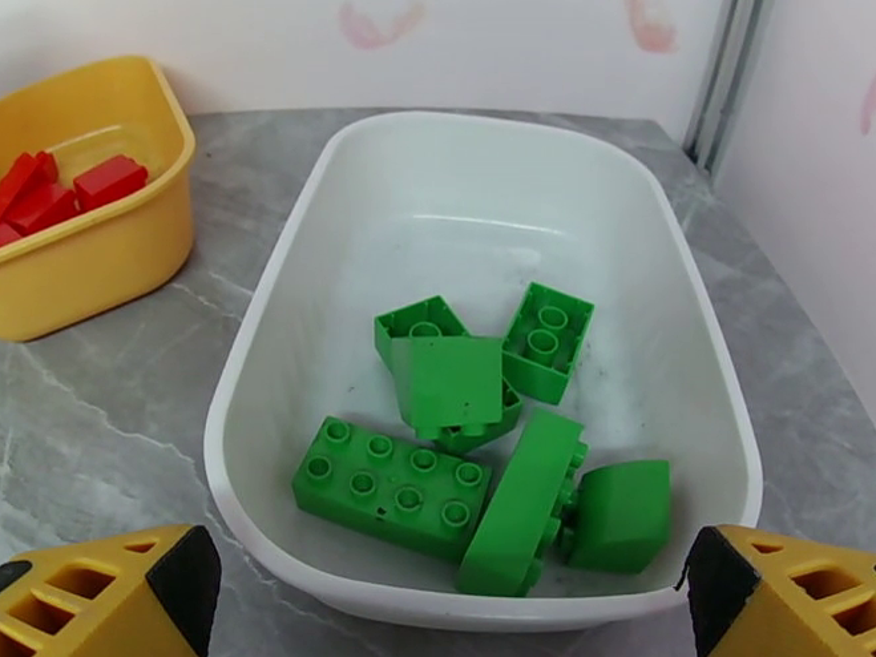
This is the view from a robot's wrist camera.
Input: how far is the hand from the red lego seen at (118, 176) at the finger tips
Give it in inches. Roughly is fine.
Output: 12 in
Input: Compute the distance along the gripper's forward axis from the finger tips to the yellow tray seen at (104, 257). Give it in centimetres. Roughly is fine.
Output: 15 cm
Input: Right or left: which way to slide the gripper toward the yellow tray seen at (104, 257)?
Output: Left
